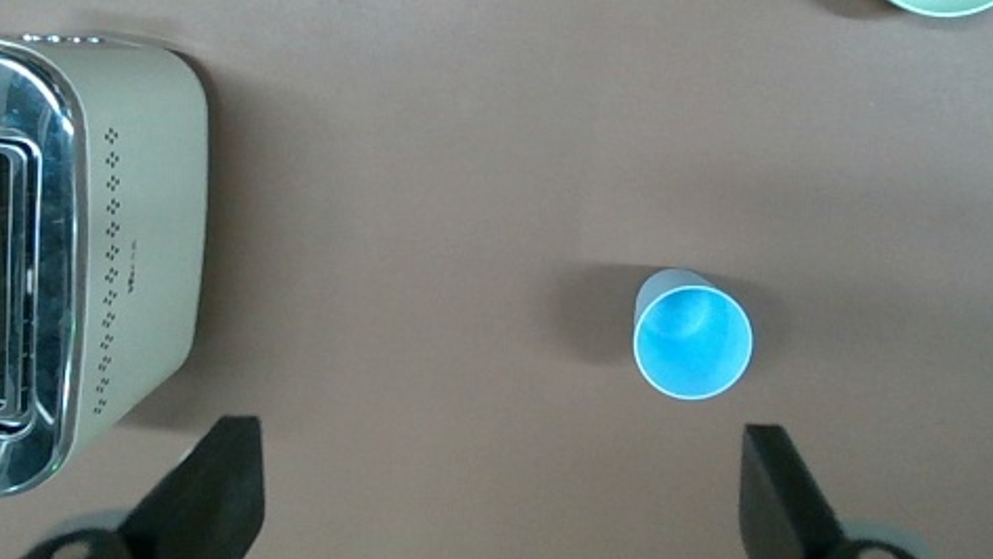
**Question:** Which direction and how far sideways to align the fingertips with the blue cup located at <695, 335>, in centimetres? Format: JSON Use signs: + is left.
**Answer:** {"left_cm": -11.2}

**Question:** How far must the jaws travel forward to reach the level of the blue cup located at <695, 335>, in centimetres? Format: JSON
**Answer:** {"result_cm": 41.7}

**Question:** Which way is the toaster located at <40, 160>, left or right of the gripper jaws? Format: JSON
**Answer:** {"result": "left"}

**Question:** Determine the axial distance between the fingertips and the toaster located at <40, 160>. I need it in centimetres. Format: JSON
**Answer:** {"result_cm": 25.4}

